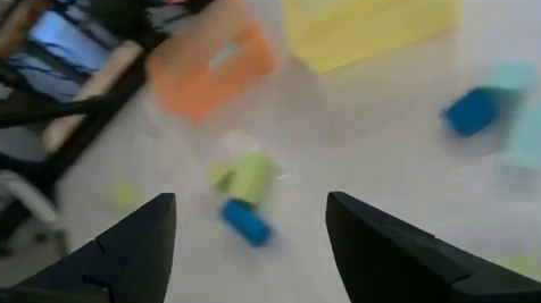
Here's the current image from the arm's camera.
Which half of the photo would a careless crop have to discard to lose the blue block near (471, 114), right or left?
right

If you read the image row by row starting at the bottom edge, which of the yellow-green block near (248, 187) or the blue block near (471, 114) comes up first?
the yellow-green block

To drag a cursor across this photo from the blue block near (471, 114) to the yellow-green block near (248, 187), which way would you move the mouse, left or right?
left

